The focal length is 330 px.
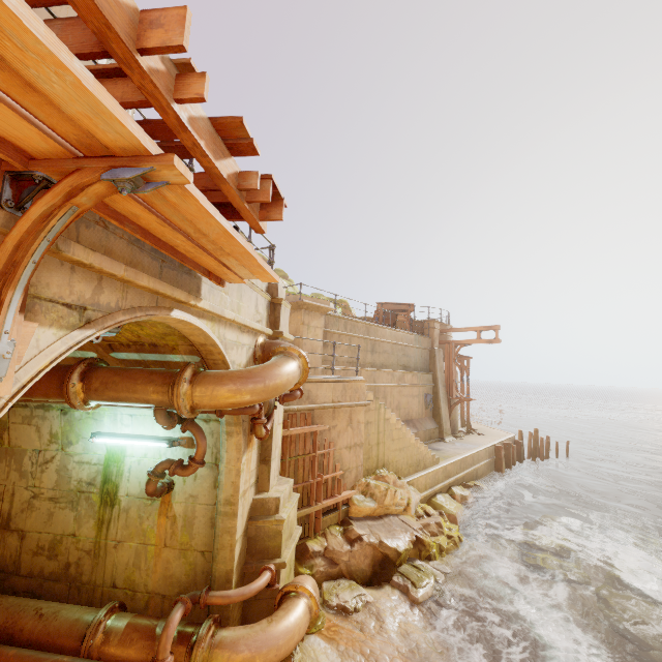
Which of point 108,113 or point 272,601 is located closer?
point 108,113

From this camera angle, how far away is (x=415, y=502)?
1095 cm

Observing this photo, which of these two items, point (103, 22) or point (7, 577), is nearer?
point (103, 22)

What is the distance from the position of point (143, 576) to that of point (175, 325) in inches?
172

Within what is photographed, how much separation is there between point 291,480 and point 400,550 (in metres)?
3.78

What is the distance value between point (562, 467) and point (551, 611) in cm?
1974

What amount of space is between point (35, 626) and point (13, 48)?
6.87 meters

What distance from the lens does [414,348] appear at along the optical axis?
1848 cm

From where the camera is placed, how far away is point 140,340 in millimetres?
4457

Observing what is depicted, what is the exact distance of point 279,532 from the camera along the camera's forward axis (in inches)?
227

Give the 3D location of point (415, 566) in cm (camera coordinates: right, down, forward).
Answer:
(214, 597, 839)

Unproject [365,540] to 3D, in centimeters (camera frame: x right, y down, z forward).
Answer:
(84, 511, 807)

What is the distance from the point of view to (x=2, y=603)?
15.9 ft

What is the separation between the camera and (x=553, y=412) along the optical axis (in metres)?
66.9

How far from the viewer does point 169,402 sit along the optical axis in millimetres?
4242

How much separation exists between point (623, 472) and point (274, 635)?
2864cm

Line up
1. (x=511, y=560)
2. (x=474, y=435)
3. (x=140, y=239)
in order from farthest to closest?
(x=474, y=435)
(x=511, y=560)
(x=140, y=239)

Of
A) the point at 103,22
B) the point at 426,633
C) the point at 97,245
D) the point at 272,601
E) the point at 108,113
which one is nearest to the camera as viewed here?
the point at 108,113

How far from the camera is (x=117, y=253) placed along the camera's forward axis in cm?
260

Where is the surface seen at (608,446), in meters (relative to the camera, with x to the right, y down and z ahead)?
(27.27, 11.32, 32.50)

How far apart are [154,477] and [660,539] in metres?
18.8

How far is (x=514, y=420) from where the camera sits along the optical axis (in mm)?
50188

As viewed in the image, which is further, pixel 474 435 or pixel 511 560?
pixel 474 435
